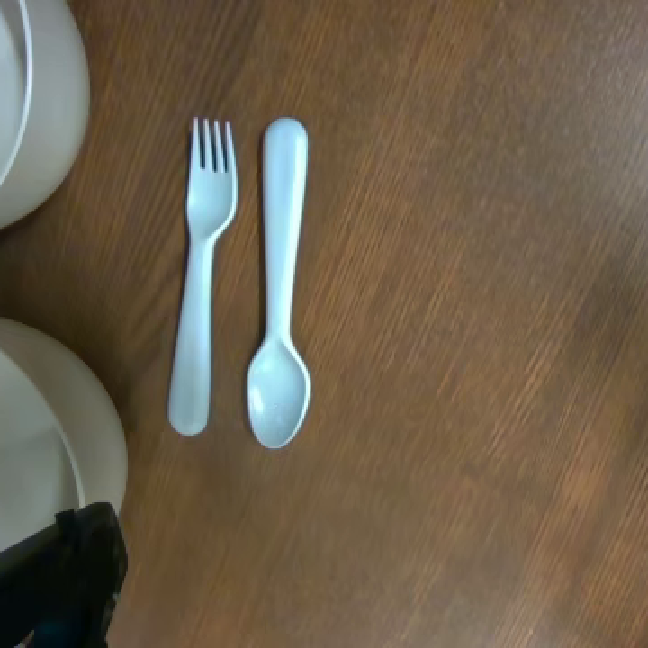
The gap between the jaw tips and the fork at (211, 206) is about 23.4 cm.
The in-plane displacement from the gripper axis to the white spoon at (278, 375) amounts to 6.4 cm to the left and 7.6 cm down.
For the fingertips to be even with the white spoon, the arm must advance 18.5 cm.
